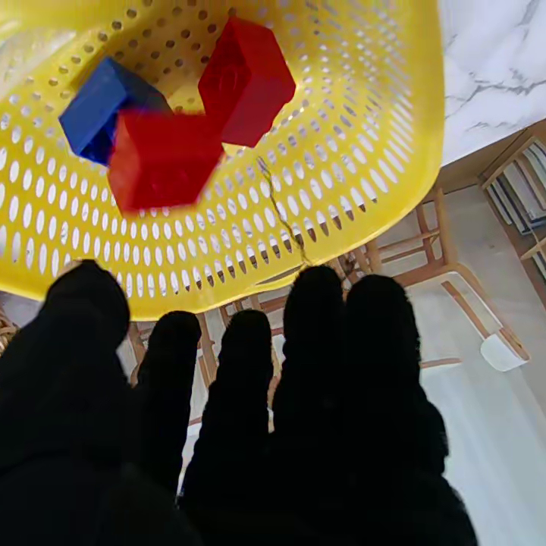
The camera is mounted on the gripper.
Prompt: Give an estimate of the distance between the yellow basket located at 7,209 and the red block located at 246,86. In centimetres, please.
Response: 10.3

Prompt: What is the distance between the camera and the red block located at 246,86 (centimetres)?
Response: 14.3

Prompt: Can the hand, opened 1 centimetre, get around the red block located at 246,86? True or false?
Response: False

